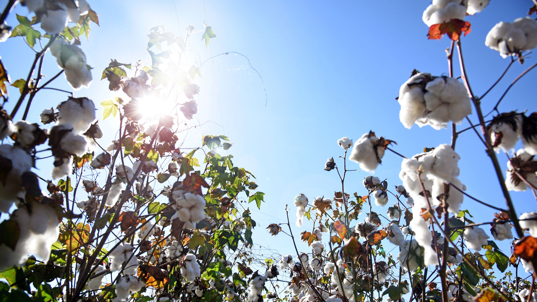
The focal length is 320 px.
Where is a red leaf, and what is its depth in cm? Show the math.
Position in the image: (449, 29)
Opposite edges: (427, 34), (471, 25)
Apparent size = √((471 - 427)² + (34 - 25)²) = 45 px
Actual size ≈ 5.8 cm
Depth = focal length × actual size / apparent size = 320 × 5.8 / 45 = 41.2 cm
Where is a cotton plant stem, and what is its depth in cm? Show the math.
Position in the image: (489, 144)
Opposite edges: (457, 43), (519, 236)
Apparent size = √((519 - 457)² + (236 - 43)²) = 203 px
Actual size ≈ 24.0 cm
Depth = focal length × actual size / apparent size = 320 × 24.0 / 203 = 37.8 cm
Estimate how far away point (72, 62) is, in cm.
43.0
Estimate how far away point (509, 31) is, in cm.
40.1
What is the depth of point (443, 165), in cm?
40.2
